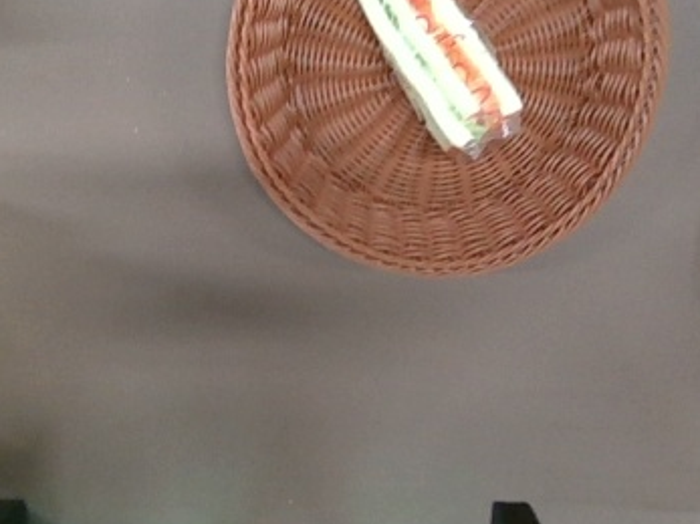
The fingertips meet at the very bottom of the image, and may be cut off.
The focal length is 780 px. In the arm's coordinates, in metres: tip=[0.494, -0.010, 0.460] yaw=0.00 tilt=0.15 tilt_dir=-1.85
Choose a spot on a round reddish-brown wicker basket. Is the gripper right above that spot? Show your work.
Round reddish-brown wicker basket: at (301, 154)
Where the gripper would land: (329, 148)
Gap right in the picture: about -0.020 m
Gap up in the picture: about -0.002 m
Picture right, in the arm's axes = (cos(yaw), sin(yaw)) = (cos(0.00), sin(0.00)) = (1.000, 0.000)
Picture up, in the arm's axes = (-sin(yaw), cos(yaw)) = (0.000, 1.000)
Move = gap right * picture right + gap up * picture up = -0.020 * (1.000, 0.000) + (-0.002) * (0.000, 1.000) = (-0.020, -0.002) m
New position = tip + move = (0.494, -0.010) + (-0.020, -0.002) = (0.474, -0.012) m
Length of the move = sqrt((-0.020)^2 + (-0.002)^2) = 0.02010 m
Lined up (within 0.02 m)? 0.02010 >= 0.02, so no
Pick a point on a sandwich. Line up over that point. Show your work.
Sandwich: at (438, 51)
Where the gripper would land: (329, 148)
Gap right in the picture: about 0.070 m
Gap up in the picture: about 0.075 m
Picture right, in the arm's axes = (cos(yaw), sin(yaw)) = (cos(0.00), sin(0.00)) = (1.000, 0.000)
Picture up, in the arm's axes = (-sin(yaw), cos(yaw)) = (0.000, 1.000)
Move = gap right * picture right + gap up * picture up = 0.070 * (1.000, 0.000) + 0.075 * (0.000, 1.000) = (0.070, 0.075) m
New position = tip + move = (0.494, -0.010) + (0.070, 0.075) = (0.564, 0.065) m
Length of the move = sqrt(0.070^2 + 0.075^2) = 0.103 m
Lined up before moving (within 0.02 m)? 0.103 >= 0.02, so no
